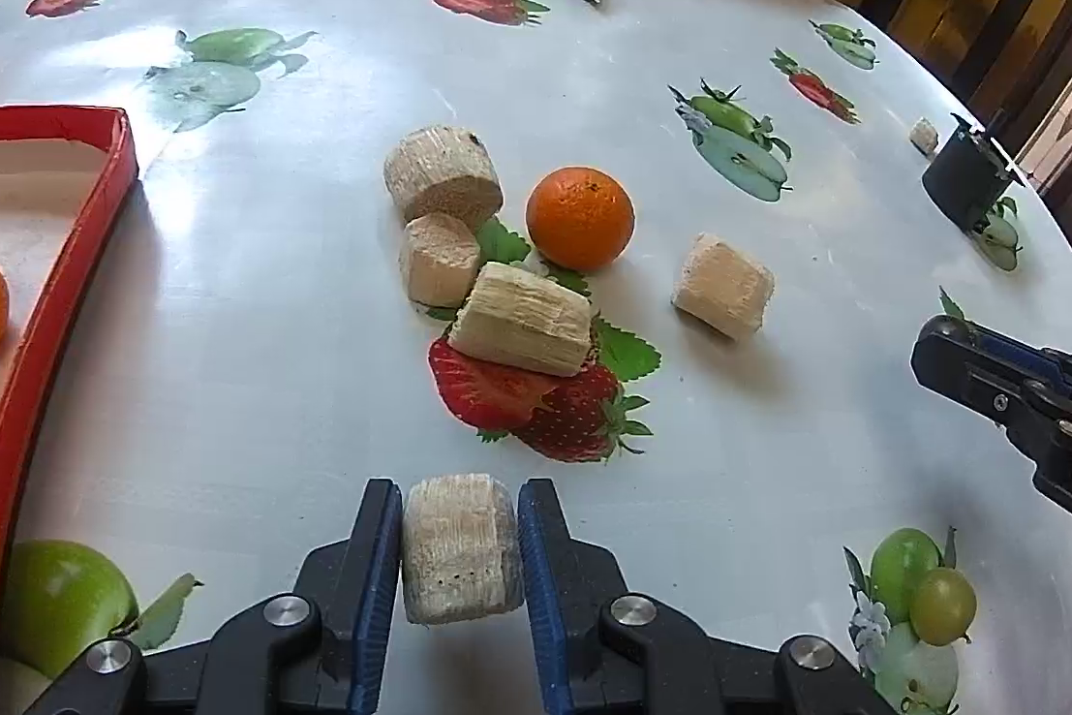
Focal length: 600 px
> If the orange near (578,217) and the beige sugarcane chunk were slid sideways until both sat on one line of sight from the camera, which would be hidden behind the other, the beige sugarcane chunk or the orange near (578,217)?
The orange.
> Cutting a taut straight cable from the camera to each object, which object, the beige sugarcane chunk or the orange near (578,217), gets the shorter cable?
The beige sugarcane chunk.
